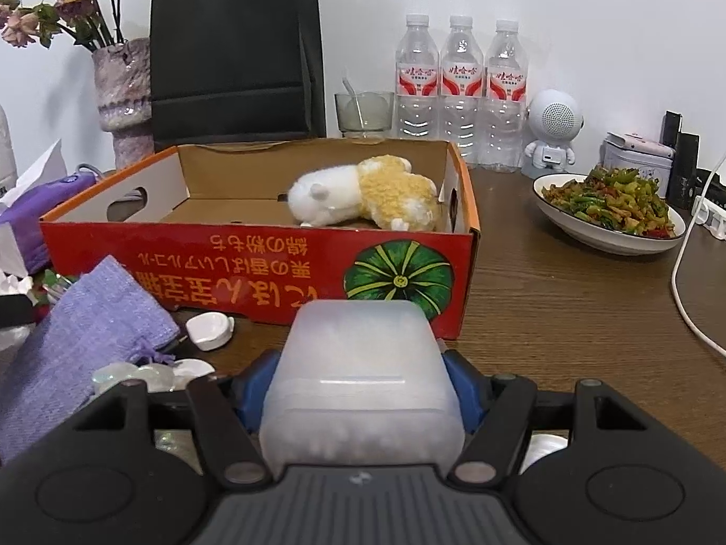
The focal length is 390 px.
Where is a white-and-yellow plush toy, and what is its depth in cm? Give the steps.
Pixel: (379, 190)
Edges: (291, 187), (437, 195)
Size in pixels = √((437 − 291)² + (195 − 187)²) = 146 px
Real size ≈ 13.0 cm
Depth = focal length × real size / size in pixels = 390 × 13.0 / 146 = 34.7 cm
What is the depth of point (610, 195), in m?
0.317
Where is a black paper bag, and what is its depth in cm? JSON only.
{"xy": [235, 42], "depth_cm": 45.5}
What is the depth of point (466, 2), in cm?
47.1
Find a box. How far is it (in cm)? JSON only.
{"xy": [215, 237], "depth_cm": 21.2}
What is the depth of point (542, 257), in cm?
31.8
